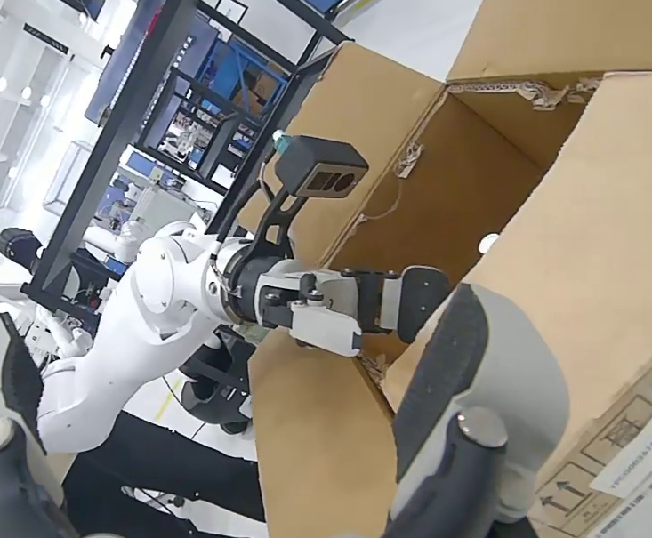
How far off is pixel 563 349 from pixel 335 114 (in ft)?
1.161

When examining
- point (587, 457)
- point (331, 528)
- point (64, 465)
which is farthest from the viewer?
point (64, 465)

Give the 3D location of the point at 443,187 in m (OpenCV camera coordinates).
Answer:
(0.120, -0.082, 0.466)

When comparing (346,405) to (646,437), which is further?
(346,405)

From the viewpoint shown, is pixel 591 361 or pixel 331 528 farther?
pixel 331 528

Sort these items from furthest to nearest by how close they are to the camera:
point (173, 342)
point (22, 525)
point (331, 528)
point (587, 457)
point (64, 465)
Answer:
point (64, 465), point (173, 342), point (331, 528), point (587, 457), point (22, 525)

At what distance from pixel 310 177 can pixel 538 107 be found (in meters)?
0.182

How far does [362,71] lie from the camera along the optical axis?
474mm

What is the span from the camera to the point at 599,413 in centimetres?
18.9

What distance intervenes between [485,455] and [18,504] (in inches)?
2.91

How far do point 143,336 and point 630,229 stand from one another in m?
0.386

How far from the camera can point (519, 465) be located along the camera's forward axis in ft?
0.271

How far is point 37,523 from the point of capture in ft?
0.188

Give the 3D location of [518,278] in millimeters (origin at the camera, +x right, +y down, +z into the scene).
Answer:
(105, 7, 256)

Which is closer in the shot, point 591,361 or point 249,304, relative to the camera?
point 591,361

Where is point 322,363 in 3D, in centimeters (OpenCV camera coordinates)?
(-0.4, 8.0, 35.9)

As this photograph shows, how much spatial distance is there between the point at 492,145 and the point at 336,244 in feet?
0.610

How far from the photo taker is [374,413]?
0.936 feet

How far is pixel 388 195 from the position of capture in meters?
0.456

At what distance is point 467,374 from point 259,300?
23.7cm

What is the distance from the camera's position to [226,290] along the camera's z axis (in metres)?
0.340

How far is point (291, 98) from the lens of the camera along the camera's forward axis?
1081mm

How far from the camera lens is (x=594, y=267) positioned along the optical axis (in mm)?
222
